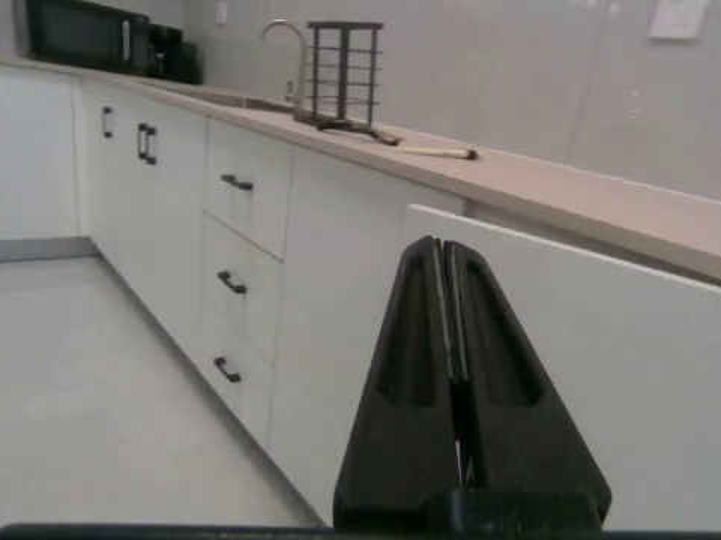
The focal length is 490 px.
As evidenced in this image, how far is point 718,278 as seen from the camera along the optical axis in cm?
39.5

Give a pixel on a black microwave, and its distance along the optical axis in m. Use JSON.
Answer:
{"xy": [80, 32], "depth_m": 2.002}

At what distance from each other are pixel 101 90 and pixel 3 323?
0.831 metres

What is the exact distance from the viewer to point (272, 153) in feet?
3.022

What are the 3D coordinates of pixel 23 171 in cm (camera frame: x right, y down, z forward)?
(-120.8, -35.5, 188.6)

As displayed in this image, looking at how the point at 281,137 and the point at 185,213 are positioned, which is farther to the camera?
the point at 185,213

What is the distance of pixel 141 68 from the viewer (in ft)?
7.160

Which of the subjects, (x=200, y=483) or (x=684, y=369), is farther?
(x=200, y=483)

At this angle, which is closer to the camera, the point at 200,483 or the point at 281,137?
the point at 281,137

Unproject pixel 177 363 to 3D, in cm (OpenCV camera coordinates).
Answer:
(-57.2, 29.6, 161.3)

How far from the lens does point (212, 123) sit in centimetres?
111.1

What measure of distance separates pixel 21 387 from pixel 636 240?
1550 millimetres

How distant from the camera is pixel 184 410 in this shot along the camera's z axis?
55.13 inches

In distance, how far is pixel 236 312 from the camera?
3.627ft

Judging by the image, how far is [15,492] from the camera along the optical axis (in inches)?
42.70

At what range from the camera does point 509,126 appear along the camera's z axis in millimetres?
1186

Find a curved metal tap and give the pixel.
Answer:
(302,63)

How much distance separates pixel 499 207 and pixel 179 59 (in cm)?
222.2

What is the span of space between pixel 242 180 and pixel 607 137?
767mm
